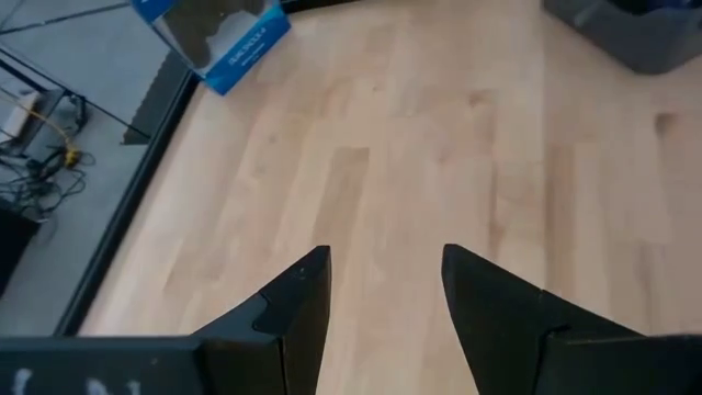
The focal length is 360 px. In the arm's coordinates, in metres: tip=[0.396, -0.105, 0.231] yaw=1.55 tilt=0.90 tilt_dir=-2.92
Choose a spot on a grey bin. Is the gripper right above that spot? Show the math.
Grey bin: pixel (652, 40)
Going straight down, the gripper lands at: (445, 352)
Error right in the picture ≈ 0.220 m
Error up in the picture ≈ 0.249 m
Picture right, in the arm's axes = (cos(yaw), sin(yaw)) = (cos(1.55), sin(1.55)) = (0.021, 1.000)
Picture up, in the arm's axes = (-sin(yaw), cos(yaw)) = (-1.000, 0.021)
Move = error right × picture right + error up × picture up = 0.220 × (0.021, 1.000) + 0.249 × (-1.000, 0.021) = (-0.244, 0.225) m
Goal = tip + move = (0.396, -0.105) + (-0.244, 0.225) = (0.152, 0.120) m
Distance to move = √((-0.244)² + 0.225²) = 0.332 m
Lined up (within 0.02 m)? 0.332 ≥ 0.02, so no
